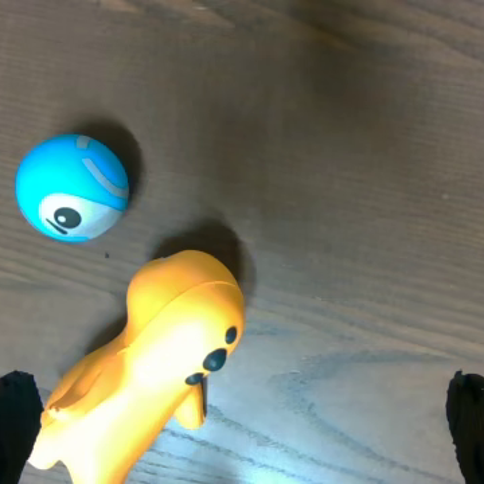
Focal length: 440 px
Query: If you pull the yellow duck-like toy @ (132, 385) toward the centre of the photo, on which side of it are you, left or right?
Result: right
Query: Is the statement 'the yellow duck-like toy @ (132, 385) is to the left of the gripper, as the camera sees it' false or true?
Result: true
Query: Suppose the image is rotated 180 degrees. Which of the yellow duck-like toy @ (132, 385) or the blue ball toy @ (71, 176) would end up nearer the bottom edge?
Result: the blue ball toy
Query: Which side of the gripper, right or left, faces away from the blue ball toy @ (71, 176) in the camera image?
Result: right
